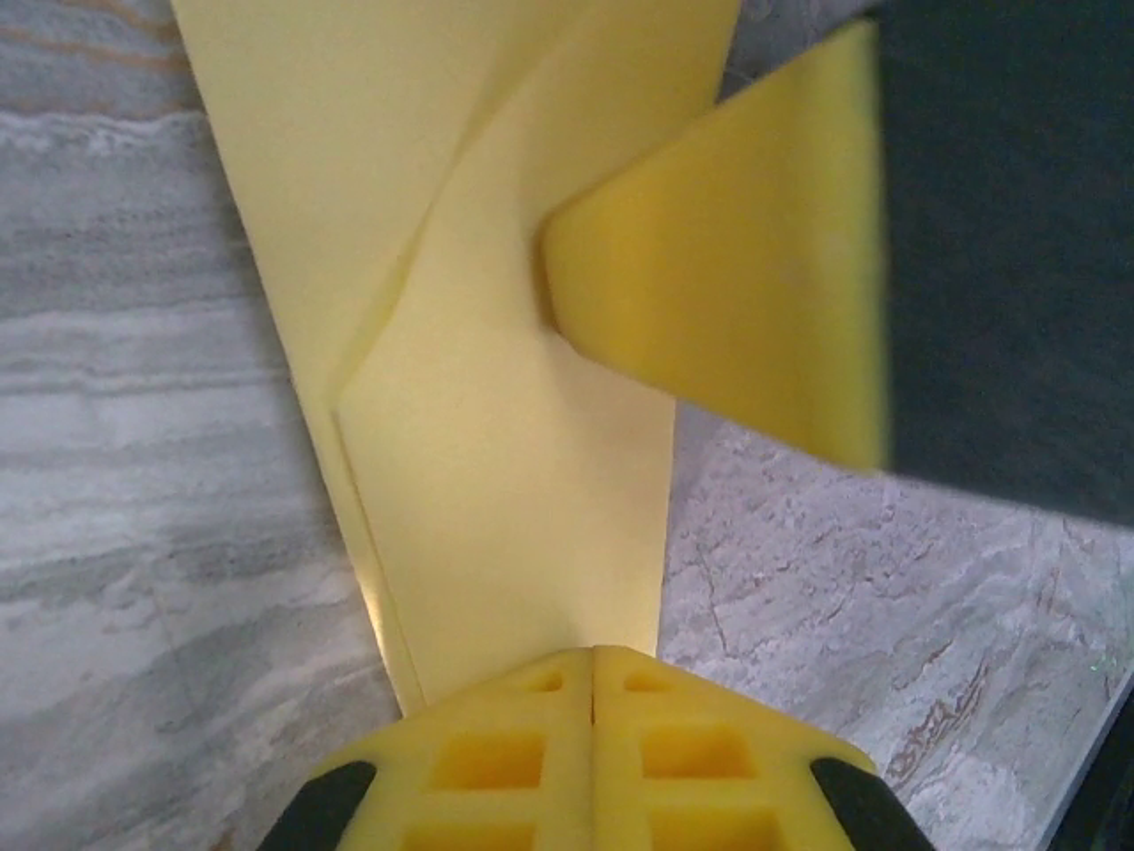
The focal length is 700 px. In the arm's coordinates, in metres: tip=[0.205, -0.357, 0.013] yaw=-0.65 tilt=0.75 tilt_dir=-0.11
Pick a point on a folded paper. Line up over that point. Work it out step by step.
Folded paper: pixel (498, 445)
Going straight down, the gripper lands at: (575, 682)
Offset right in the image ≈ -0.013 m
Offset up in the image ≈ 0.034 m
Image right, in the arm's axes = (cos(yaw), sin(yaw)) = (cos(-0.65), sin(-0.65)) = (0.796, -0.605)
Image up, in the arm's axes = (-sin(yaw), cos(yaw)) = (0.605, 0.796)
Move = offset right × image right + offset up × image up = -0.013 × (0.796, -0.605) + 0.034 × (0.605, 0.796) = (0.010, 0.035) m
Goal = tip + move = (0.205, -0.357) + (0.010, 0.035) = (0.215, -0.322) m
Distance to move = √(0.010² + 0.035²) = 0.036 m
Lined up before the move (within 0.02 m)? 0.036 ≥ 0.02, so no
